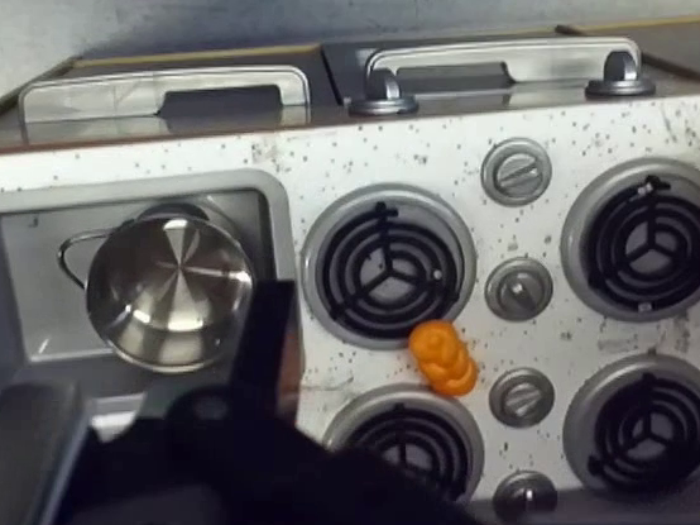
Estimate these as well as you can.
> The shiny steel pot — how wide is it in reality? (in millimetres) Digits only.
130
> Distance between the shiny steel pot located at (168,285) and the burner located at (387,259) please
(in millimetres) Digits only.
169
> Distance of the shiny steel pot from the lens? (in millimetres) Digits only.
713
